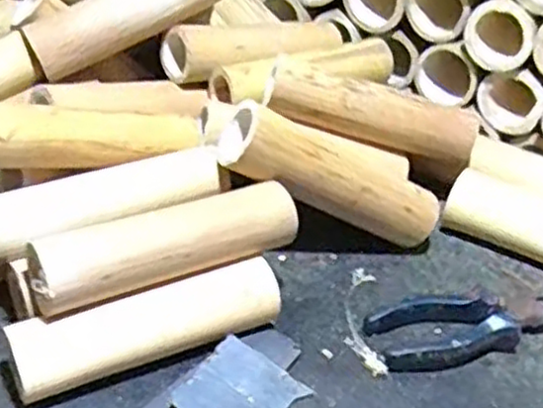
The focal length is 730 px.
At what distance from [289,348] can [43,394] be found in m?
0.168

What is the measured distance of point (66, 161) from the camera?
20.22 inches

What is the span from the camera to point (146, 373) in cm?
48.2

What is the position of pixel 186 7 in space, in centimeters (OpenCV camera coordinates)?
(-7.4, -17.1, 63.3)

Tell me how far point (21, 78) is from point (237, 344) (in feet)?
0.961

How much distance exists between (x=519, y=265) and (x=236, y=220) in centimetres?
25.6

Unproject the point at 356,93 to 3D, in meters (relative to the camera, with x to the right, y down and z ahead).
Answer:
(0.070, -0.091, 0.604)

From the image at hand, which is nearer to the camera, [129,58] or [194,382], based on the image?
[194,382]

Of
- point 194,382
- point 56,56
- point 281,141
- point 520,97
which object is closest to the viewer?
point 194,382

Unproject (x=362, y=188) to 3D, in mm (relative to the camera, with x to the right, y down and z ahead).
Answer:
(69, -12, 558)

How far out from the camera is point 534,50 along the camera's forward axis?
0.630 m

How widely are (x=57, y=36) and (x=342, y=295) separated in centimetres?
31.5

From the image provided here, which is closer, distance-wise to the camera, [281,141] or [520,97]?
[281,141]

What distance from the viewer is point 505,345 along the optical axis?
53.0cm

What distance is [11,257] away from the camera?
481 millimetres

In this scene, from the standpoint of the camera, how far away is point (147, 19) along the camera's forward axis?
2.039 ft

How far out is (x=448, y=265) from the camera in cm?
60.6

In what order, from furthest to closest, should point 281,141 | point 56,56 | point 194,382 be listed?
point 56,56, point 281,141, point 194,382

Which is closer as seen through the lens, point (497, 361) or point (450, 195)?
point (497, 361)

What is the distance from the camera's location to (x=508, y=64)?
65.2 centimetres

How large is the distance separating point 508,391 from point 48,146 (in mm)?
354

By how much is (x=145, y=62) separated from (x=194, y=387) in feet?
1.019

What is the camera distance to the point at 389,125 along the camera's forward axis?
2.019 ft
